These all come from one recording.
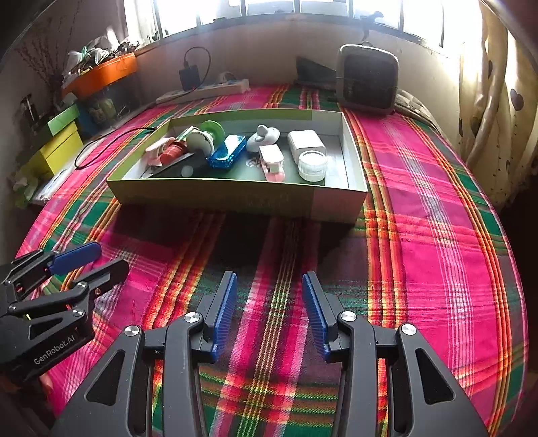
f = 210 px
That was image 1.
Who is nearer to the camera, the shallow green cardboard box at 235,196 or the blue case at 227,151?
The shallow green cardboard box sits closer.
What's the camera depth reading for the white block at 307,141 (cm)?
It's roughly 19.3cm from the lens.
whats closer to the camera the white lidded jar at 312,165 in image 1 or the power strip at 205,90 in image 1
The white lidded jar is nearer the lens.
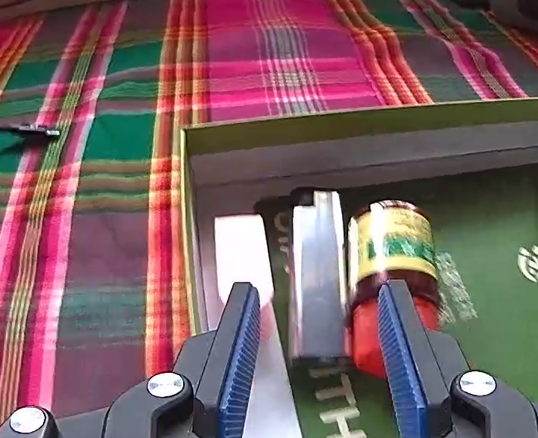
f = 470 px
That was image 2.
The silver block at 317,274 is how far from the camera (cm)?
I'd estimate 16.8cm.
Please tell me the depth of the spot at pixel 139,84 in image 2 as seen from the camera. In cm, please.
Roughly 26.3cm.
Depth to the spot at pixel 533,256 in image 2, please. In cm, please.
Depth: 18.4cm.
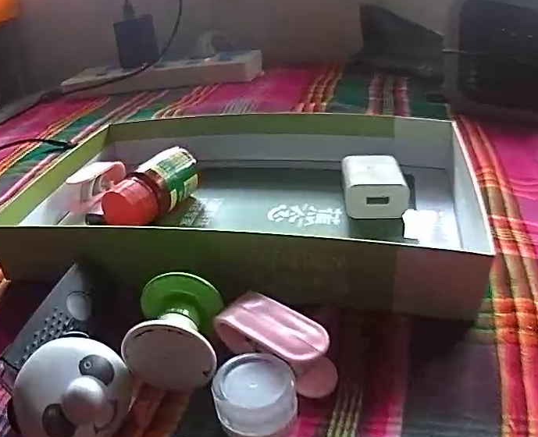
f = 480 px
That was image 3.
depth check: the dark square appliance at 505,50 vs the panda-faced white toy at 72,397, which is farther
That's the dark square appliance.
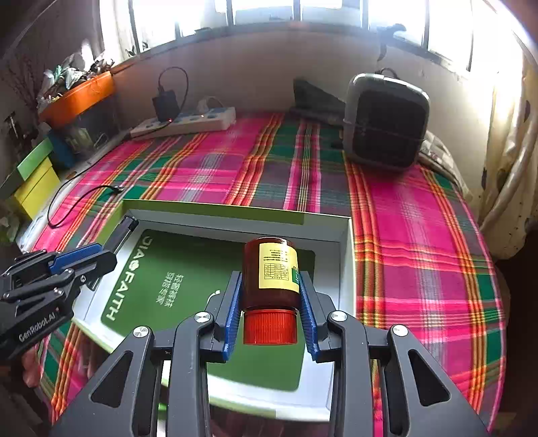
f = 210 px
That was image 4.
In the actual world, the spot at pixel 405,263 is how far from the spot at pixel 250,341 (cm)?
About 16.4cm, straight-line.
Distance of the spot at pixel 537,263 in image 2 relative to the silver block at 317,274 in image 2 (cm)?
About 10.1cm apart.
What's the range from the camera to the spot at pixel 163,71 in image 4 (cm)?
36.0cm from the camera.
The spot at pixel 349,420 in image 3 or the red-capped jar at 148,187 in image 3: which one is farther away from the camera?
the red-capped jar at 148,187 in image 3
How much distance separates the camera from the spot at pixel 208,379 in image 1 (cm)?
Looks like 9.1cm.
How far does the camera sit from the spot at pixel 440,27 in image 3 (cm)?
The camera is 55.3cm from the spot at pixel 440,27 in image 3.
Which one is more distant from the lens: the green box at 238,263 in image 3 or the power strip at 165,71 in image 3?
Probably the power strip.
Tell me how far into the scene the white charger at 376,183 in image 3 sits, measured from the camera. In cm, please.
Depth: 24.6cm.
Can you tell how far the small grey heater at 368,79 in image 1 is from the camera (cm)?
That's 26.4cm.
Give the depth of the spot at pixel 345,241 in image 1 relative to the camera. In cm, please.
Depth: 14.5cm.
